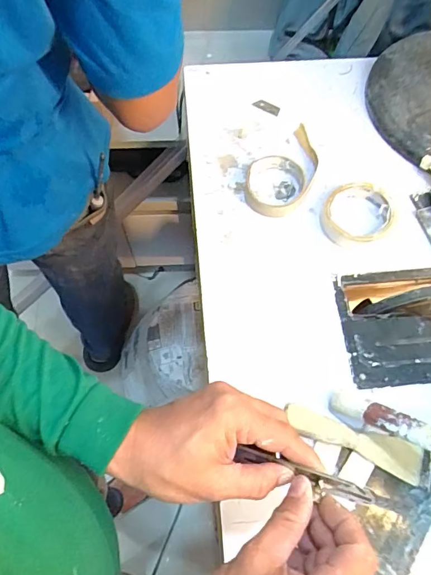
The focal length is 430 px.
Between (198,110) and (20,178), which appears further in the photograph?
(198,110)

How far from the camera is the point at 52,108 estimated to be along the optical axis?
45.3 cm

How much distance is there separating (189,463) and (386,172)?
1.560 ft

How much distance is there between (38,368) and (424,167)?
542mm

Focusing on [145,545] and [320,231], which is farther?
[145,545]

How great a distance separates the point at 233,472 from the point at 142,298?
1.129 m

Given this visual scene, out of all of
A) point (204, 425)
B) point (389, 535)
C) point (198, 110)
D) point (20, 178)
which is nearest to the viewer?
point (204, 425)

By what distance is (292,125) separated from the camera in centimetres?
62.0

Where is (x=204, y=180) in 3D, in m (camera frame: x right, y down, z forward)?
(-0.015, -0.145, 0.583)

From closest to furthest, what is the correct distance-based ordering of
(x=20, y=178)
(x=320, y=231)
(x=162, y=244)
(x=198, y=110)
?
1. (x=20, y=178)
2. (x=320, y=231)
3. (x=198, y=110)
4. (x=162, y=244)

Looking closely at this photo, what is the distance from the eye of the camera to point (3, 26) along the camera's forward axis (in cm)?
31.8

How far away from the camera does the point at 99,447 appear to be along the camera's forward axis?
11.68 inches

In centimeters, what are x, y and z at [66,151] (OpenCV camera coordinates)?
(-17.5, -15.9, 50.3)

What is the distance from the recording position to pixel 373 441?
45.6 cm

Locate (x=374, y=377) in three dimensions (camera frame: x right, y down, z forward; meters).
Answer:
(0.182, 0.103, 0.492)

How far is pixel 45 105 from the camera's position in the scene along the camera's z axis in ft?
1.446

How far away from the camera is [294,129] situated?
618 millimetres

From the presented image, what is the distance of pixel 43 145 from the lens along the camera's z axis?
1.557ft

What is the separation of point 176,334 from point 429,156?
1.906 ft

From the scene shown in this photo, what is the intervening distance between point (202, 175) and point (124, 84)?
0.700ft

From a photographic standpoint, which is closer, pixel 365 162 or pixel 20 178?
pixel 20 178

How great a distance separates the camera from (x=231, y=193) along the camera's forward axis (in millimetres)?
577

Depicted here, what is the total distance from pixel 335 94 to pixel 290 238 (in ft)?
0.872
